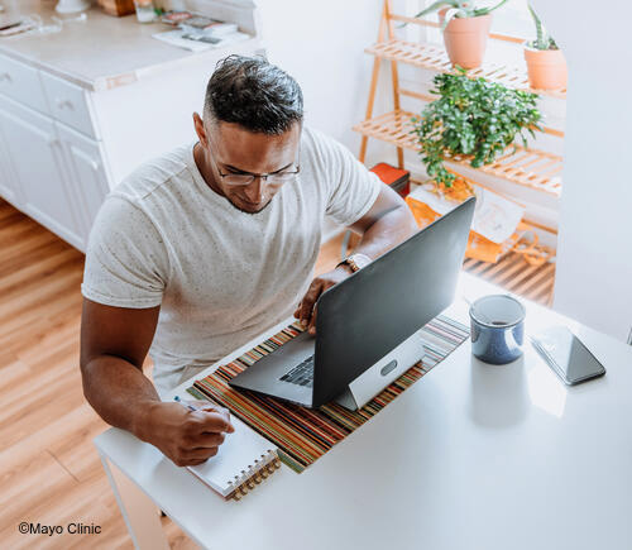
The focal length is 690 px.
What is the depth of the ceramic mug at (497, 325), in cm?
131.9
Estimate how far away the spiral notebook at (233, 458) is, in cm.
113.9
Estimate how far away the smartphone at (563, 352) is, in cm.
132.2
